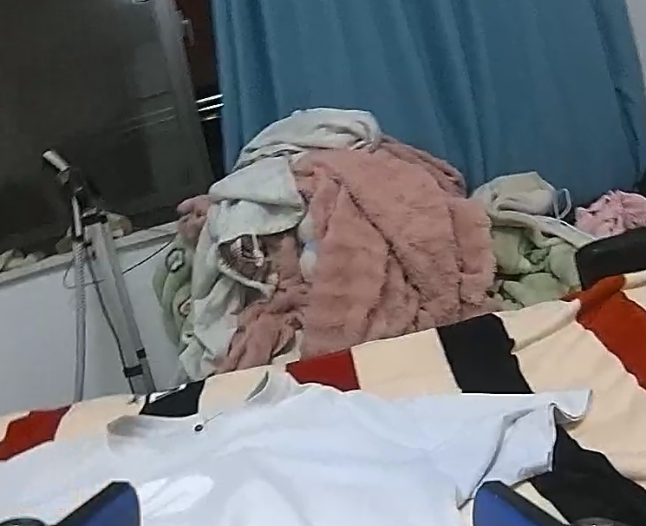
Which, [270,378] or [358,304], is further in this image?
[358,304]

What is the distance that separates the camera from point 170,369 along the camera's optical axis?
1772mm

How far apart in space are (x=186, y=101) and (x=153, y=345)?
2.596 ft

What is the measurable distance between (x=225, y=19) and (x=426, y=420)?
1.511 metres

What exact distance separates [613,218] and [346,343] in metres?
0.854

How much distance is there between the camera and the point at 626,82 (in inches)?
78.02

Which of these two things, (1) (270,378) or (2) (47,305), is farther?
(2) (47,305)

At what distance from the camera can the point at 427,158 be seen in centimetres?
176.4

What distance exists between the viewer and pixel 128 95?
198.8 cm

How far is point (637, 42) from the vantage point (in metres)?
1.947

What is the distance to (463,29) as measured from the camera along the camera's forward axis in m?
1.930

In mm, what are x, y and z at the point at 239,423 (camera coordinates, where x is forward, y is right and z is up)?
(711, -95, -181)

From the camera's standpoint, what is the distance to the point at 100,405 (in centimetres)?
84.0

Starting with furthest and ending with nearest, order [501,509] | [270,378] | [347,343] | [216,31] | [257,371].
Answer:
[216,31] → [347,343] → [257,371] → [270,378] → [501,509]

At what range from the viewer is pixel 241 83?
1827 millimetres

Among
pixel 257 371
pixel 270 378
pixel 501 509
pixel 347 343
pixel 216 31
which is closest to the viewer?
pixel 501 509

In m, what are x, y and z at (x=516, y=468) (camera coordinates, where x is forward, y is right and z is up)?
(0.513, 0.167, -0.172)

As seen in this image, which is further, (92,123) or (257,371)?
(92,123)

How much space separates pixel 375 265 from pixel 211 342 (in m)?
0.435

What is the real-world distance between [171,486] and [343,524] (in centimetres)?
19.9

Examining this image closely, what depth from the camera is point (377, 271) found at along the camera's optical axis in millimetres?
1336

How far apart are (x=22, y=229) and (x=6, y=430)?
4.377 feet

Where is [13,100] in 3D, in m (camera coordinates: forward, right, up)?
(1.925, -1.019, 0.566)
